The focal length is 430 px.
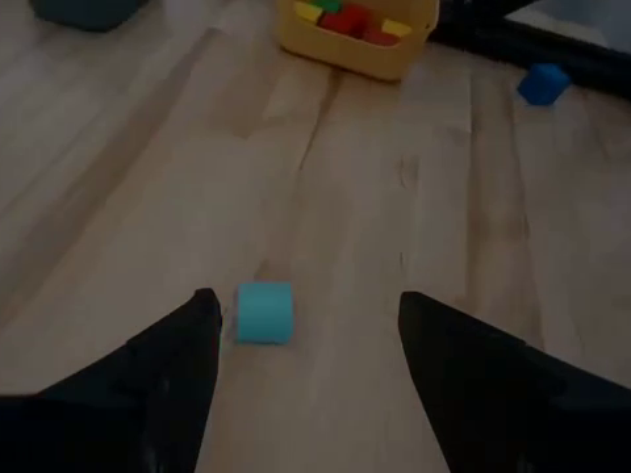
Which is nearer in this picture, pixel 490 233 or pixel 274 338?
pixel 274 338

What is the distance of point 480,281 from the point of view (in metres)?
0.297

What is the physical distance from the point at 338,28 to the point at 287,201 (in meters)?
0.223

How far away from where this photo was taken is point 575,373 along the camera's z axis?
70mm

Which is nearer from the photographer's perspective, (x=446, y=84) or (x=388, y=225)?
(x=388, y=225)

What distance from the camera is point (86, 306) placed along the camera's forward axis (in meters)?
0.221

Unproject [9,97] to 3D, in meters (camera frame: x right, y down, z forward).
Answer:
(-0.234, -0.107, 0.305)

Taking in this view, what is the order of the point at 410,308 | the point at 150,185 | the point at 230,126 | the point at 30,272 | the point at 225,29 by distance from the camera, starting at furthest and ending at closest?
the point at 225,29 → the point at 230,126 → the point at 150,185 → the point at 30,272 → the point at 410,308

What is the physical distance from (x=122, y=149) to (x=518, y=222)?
30.5 cm

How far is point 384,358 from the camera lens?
245 millimetres

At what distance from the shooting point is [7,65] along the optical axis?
0.328 metres

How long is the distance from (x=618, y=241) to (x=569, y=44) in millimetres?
294

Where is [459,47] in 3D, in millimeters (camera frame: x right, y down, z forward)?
(166, -219, 510)

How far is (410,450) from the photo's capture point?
21.7 cm

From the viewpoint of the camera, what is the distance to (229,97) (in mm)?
362

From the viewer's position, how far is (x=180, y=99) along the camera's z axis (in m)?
0.347

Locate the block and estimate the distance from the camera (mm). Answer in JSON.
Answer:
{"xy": [263, 313], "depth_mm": 227}
